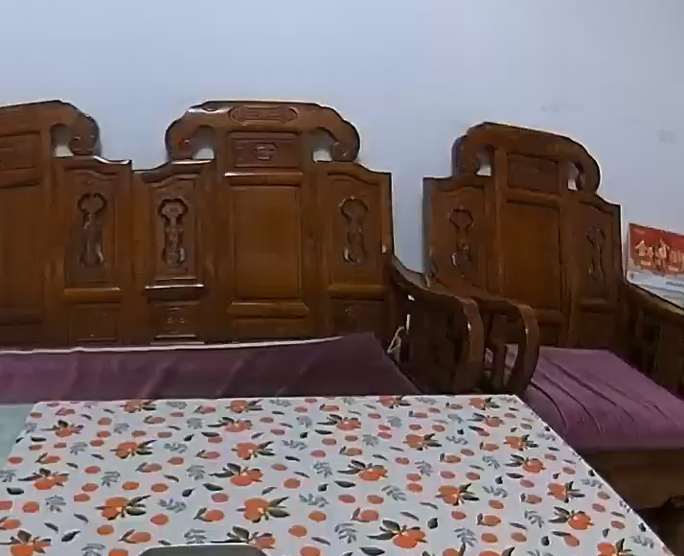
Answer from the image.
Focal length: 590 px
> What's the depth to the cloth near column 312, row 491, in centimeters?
68.7cm from the camera.
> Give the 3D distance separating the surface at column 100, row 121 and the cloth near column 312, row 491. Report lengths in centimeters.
approx 125.1cm
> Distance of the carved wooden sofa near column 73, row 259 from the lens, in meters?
1.468m.
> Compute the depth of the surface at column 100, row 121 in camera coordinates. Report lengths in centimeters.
Estimated at 150.9cm.
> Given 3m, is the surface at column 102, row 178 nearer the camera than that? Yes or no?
Yes.
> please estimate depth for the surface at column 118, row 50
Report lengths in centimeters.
I'd say 148.6cm.
